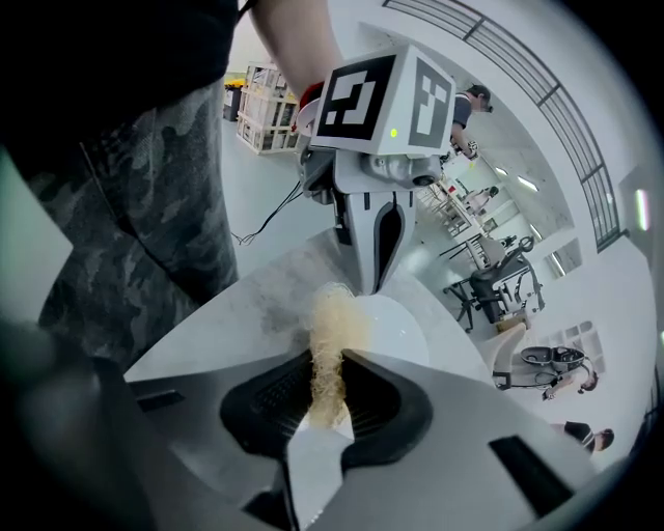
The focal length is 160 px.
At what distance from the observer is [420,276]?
61.12 inches

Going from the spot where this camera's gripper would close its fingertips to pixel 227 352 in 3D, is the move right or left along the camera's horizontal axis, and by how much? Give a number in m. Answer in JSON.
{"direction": "left", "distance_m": 0.076}

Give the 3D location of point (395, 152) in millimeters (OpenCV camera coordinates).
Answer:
(34, -62, 69)

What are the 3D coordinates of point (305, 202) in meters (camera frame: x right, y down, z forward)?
(-0.233, -0.588, 1.336)

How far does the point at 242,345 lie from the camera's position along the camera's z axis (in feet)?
0.360

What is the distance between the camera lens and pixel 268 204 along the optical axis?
1145 mm

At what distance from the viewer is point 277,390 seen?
0.198 ft

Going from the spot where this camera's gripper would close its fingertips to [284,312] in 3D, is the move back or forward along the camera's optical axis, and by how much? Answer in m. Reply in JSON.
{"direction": "forward", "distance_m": 0.030}

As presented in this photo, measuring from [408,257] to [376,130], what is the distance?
174.7 centimetres

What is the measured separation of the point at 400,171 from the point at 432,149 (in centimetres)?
2.7

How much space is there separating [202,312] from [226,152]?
191.7 cm

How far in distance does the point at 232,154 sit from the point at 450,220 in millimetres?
3682

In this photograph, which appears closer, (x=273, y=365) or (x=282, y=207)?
(x=273, y=365)

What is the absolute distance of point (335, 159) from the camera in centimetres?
8.5

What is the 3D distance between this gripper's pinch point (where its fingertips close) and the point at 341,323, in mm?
22

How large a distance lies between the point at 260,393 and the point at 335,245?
0.566 feet

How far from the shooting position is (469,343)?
0.794ft

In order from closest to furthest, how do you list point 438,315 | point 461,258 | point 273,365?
1. point 273,365
2. point 438,315
3. point 461,258

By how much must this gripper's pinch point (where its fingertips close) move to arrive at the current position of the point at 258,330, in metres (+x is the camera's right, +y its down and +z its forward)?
(-0.055, 0.000, 0.014)

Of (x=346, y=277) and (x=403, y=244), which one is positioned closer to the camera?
(x=403, y=244)

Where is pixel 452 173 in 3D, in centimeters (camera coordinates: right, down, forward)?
(349.7, -272.8, 344.4)

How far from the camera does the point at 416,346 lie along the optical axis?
0.170m

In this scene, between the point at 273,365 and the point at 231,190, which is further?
the point at 231,190

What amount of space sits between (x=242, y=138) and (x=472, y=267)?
4.241 m

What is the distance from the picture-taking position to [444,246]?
221.7 cm

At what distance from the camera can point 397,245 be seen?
150 millimetres

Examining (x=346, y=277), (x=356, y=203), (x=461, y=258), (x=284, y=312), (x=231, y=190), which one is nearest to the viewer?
(x=356, y=203)
